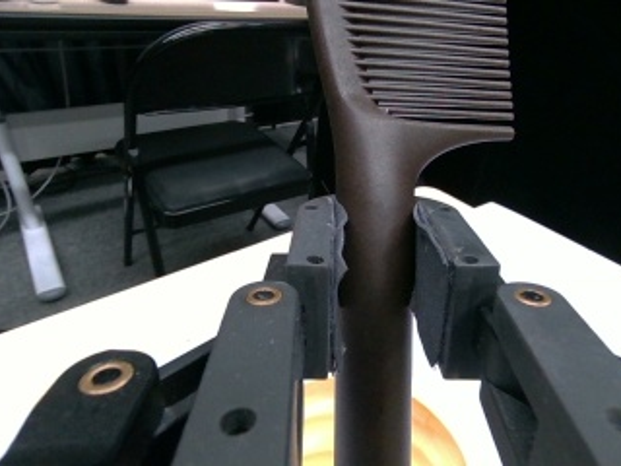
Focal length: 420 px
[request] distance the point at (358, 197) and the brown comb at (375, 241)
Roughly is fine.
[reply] 0.01 m
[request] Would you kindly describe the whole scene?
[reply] A black gripper holds a dark brown comb by its handle over a white table, with a round, orange-toned object partly visible beneath it. Behind the table, a black folding chair stands on a grey carpeted floor near a desk. The right side of the background is very dark.
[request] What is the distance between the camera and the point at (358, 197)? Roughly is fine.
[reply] 0.10 m
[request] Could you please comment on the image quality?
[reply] The image is slightly soft and grainy, with a bright tabletop and a dark background.
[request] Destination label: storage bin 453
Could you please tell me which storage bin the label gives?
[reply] Storage bin 453
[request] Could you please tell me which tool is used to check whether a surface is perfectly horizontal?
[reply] A spirit level
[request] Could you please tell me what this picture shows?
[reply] A dark brown comb is held upright between the two padded jaws of a black gripper, above a white table.
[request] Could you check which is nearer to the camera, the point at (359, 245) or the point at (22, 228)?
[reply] The point at (359, 245)
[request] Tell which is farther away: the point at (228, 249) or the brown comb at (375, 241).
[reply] The point at (228, 249)
